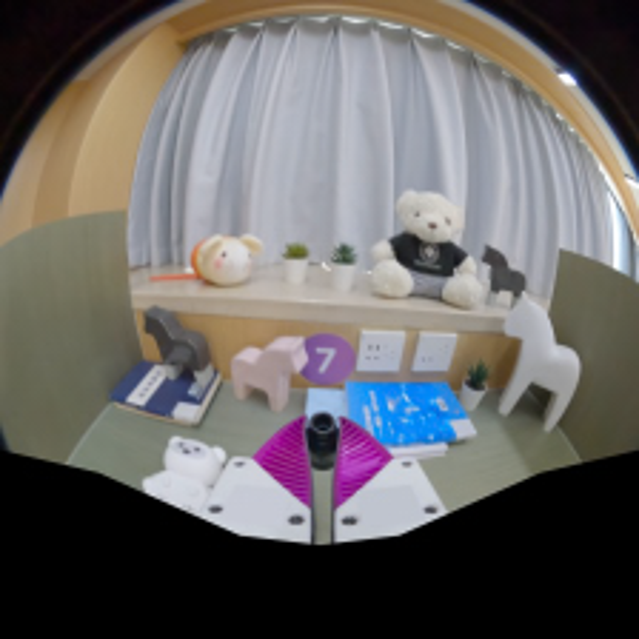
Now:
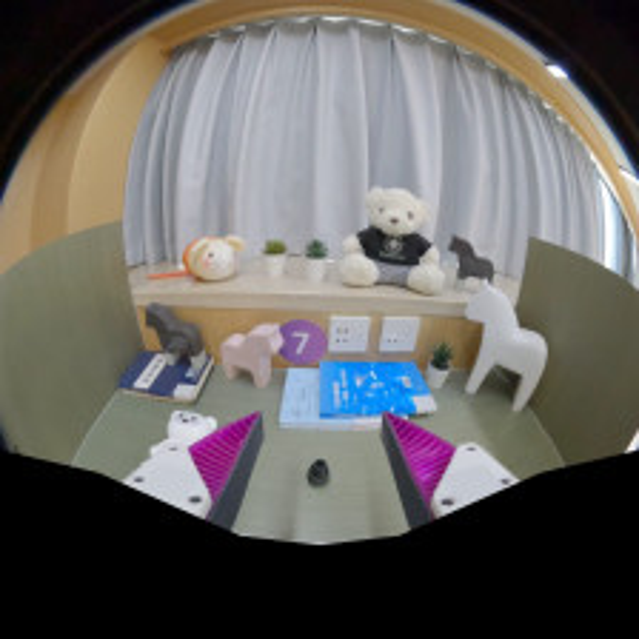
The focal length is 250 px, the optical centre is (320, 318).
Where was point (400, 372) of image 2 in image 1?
[434, 394]
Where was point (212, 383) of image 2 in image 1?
[219, 404]
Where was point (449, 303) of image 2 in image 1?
[486, 318]
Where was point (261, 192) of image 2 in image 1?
[277, 194]
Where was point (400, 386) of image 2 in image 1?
[436, 410]
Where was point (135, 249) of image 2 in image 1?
[139, 249]
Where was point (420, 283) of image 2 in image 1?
[458, 296]
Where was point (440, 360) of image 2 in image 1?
[477, 380]
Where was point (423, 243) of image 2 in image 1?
[459, 253]
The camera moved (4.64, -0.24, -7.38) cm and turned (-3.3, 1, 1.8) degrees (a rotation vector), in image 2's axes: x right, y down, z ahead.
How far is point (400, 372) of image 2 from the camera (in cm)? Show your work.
Same point in image 1: (434, 394)
Lens distortion: too large to triangulate
Depth ≈ 54.9 cm
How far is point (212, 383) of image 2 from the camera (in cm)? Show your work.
Same point in image 1: (219, 404)
Lens distortion: too large to triangulate
Depth ≈ 53.1 cm
